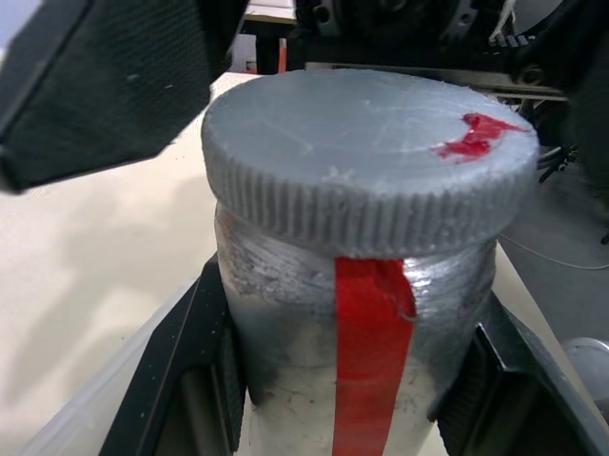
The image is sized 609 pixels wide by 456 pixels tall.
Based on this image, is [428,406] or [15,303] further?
[15,303]

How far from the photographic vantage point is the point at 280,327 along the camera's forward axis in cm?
5.7

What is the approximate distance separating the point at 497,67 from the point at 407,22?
2.3 centimetres

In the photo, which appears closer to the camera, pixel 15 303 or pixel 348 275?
pixel 348 275

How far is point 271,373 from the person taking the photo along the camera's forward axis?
2.51 inches

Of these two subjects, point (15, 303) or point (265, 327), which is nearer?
point (265, 327)

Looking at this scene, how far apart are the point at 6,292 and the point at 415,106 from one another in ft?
1.001

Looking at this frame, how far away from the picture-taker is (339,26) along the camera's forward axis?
0.089 metres

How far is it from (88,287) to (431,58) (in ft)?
0.883

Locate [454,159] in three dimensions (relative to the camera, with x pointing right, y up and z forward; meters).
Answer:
(0.021, 0.010, 0.053)

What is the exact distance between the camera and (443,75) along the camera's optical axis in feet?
0.292

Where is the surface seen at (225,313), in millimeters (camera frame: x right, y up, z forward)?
(-14, -15, 66)

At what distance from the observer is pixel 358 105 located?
6.3 centimetres

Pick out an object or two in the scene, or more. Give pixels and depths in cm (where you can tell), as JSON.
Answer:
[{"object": "grey ribbed lid", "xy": [366, 156]}, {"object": "jar", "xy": [361, 370], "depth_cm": 5.7}]

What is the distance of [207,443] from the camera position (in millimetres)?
64

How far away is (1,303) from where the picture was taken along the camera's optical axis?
9.85 inches

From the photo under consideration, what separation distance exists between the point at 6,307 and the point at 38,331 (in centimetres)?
3.5

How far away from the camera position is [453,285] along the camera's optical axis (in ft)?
0.180
